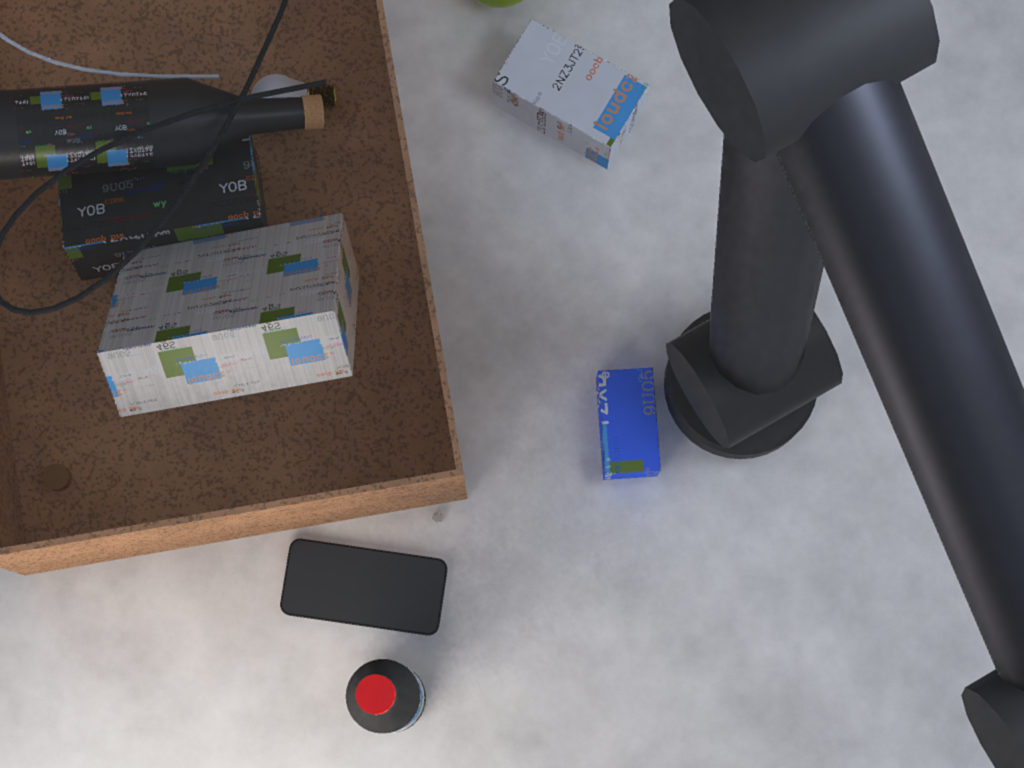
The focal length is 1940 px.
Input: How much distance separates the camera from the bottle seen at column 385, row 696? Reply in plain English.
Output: 148 cm.
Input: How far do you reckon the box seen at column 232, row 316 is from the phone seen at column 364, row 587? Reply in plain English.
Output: Estimated: 29 cm.
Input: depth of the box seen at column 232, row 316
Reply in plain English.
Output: It's roughly 158 cm from the lens.
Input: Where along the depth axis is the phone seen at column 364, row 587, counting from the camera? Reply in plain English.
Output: Around 172 cm.
